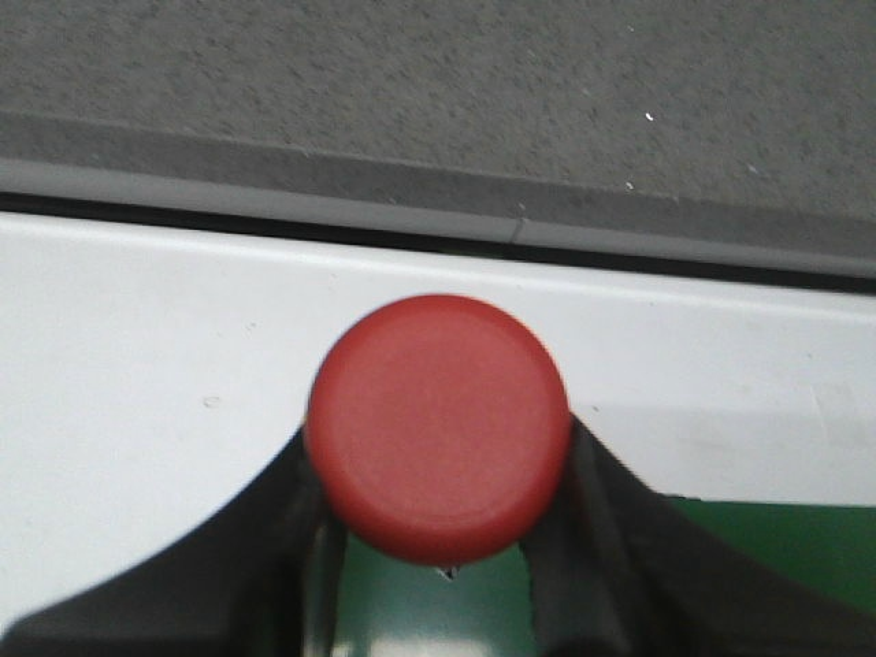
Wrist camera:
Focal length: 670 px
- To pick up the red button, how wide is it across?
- 0.03 m
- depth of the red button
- 0.09 m
